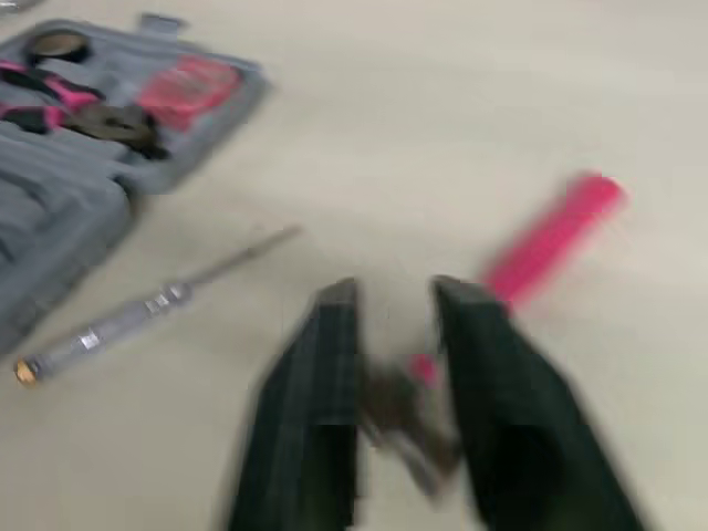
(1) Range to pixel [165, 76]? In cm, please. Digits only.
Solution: 27.2
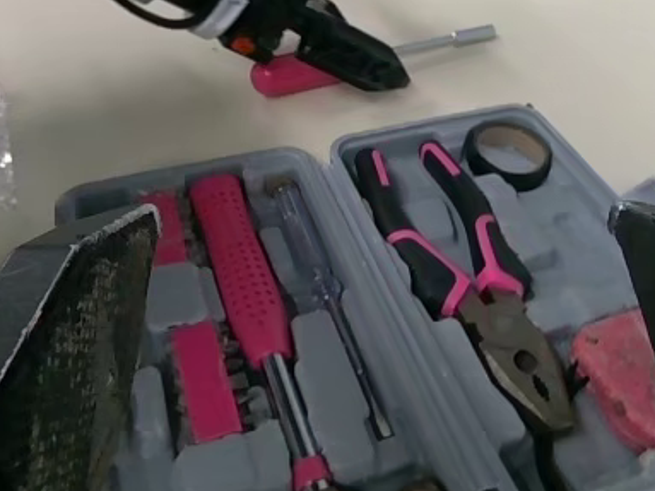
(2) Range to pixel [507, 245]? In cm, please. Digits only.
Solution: 28.7
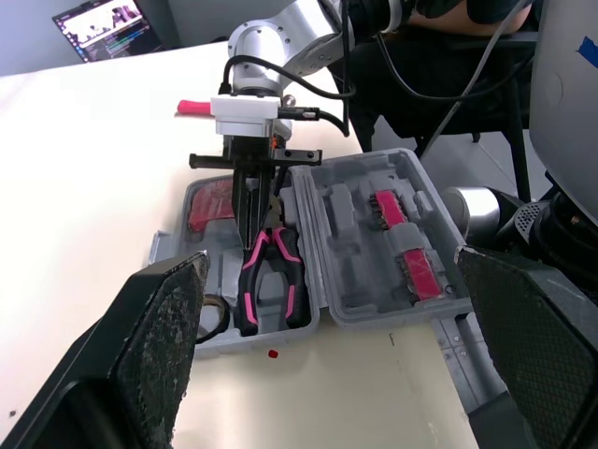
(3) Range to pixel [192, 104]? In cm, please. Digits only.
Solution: 52.7
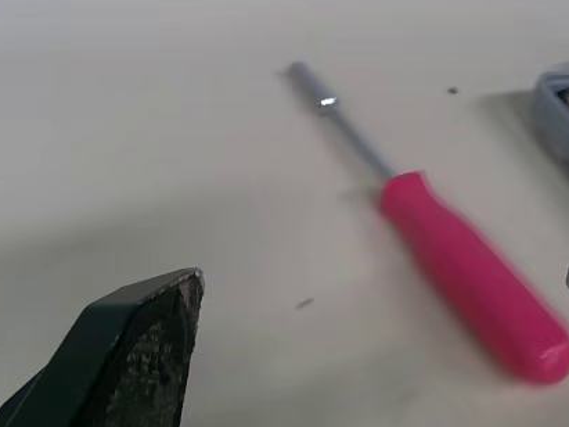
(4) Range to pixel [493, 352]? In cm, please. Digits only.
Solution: 16.6
